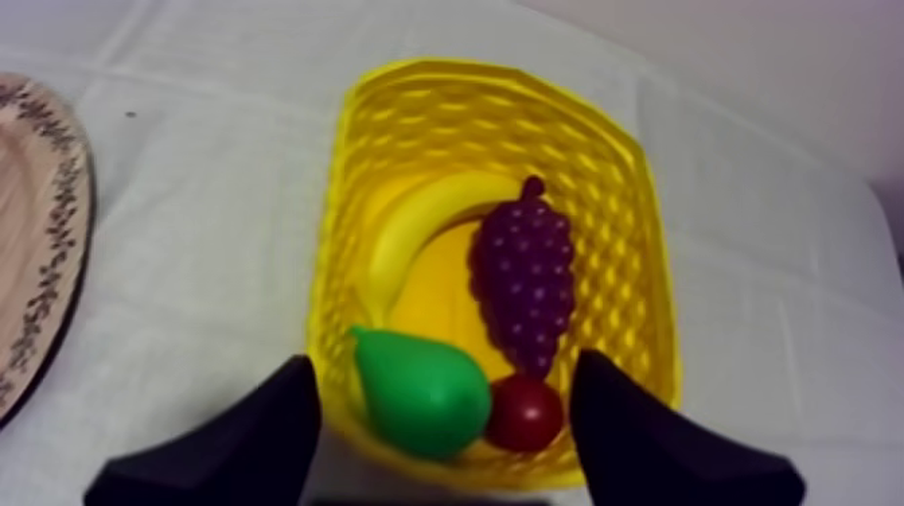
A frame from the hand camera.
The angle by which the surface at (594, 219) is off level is 72°.
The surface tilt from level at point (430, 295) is 2°.
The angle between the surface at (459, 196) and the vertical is 67°.
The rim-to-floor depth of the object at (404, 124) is 10.5 cm.
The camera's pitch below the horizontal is 61°.
